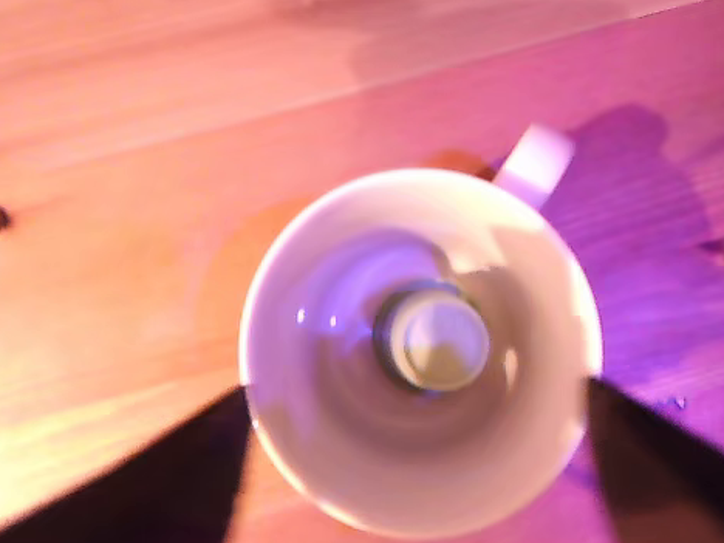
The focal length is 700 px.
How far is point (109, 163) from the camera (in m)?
0.241
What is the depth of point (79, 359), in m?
0.234
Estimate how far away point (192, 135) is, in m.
0.242
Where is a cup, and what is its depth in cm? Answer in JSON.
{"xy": [350, 472], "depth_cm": 17.0}
